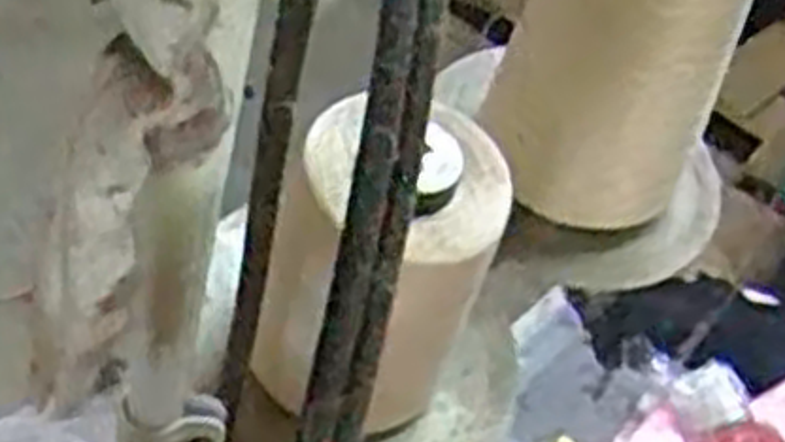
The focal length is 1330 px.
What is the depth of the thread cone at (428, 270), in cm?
42.4
